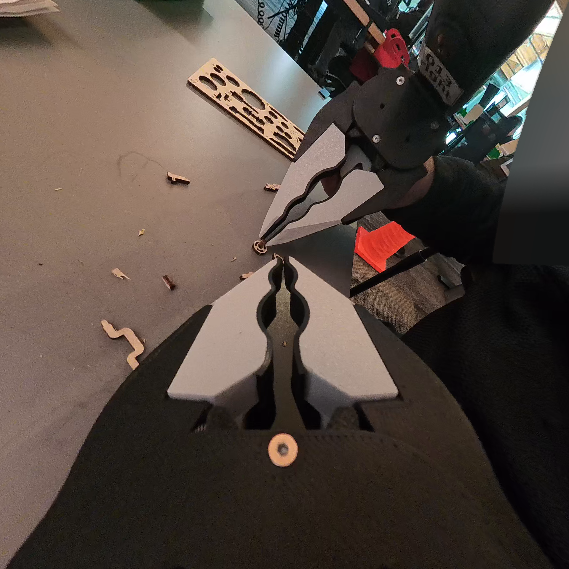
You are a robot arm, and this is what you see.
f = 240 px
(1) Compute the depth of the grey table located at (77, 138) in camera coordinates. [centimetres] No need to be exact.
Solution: 16 centimetres
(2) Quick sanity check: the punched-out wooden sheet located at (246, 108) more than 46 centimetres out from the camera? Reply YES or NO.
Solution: NO
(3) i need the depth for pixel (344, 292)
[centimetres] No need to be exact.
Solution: 25 centimetres
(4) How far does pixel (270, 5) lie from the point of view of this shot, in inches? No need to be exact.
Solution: 116 inches
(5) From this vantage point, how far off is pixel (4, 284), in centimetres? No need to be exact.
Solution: 11 centimetres
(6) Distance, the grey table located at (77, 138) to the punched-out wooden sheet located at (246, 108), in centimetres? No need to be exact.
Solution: 21 centimetres
